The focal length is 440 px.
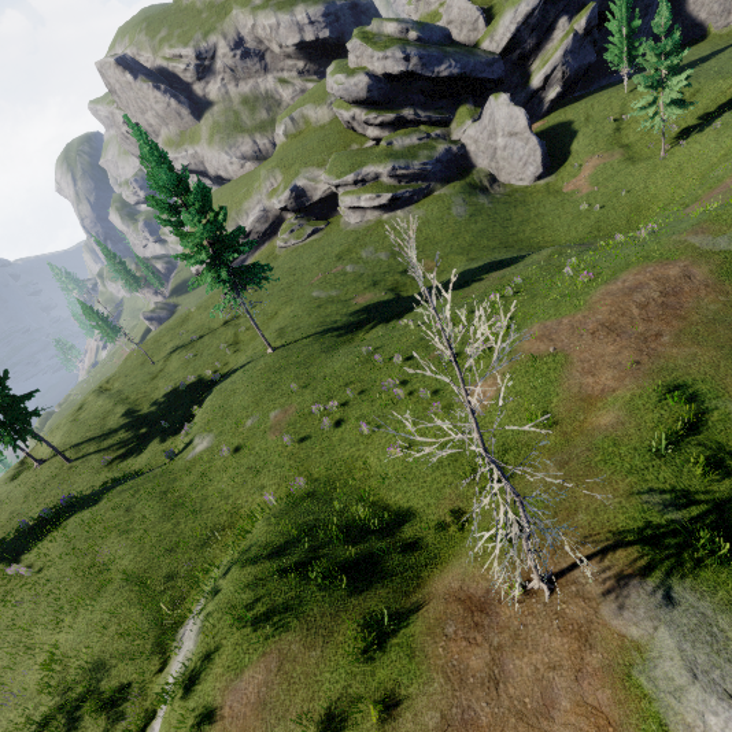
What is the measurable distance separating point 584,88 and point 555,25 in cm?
1179

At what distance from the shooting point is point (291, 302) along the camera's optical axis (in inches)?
1615

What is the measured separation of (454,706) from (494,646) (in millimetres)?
1468

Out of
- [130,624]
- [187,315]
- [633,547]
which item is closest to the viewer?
[633,547]

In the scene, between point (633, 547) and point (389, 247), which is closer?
point (633, 547)

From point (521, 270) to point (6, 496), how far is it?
1630 inches

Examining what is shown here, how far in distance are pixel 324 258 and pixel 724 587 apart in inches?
1680

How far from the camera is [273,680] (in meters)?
10.7

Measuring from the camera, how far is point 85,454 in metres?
34.3

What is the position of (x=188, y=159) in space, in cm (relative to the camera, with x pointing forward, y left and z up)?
(7320, 2760, 3213)

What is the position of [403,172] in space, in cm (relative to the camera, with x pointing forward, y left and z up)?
(4750, -414, 2029)

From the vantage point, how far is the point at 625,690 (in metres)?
7.67

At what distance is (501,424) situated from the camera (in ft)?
52.6

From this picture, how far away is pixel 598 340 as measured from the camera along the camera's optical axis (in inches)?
653

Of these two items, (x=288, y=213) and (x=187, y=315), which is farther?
(x=288, y=213)

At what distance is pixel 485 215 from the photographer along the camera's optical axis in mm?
43799

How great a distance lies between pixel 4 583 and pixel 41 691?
8698 mm

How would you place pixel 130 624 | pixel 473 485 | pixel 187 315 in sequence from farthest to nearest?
pixel 187 315 → pixel 130 624 → pixel 473 485

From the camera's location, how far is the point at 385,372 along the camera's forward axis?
23.5 m

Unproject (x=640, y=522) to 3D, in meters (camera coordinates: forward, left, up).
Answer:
(10.05, -6.71, -3.83)

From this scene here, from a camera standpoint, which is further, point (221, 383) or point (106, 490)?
point (221, 383)

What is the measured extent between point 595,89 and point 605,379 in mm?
52568

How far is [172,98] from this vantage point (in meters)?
68.7
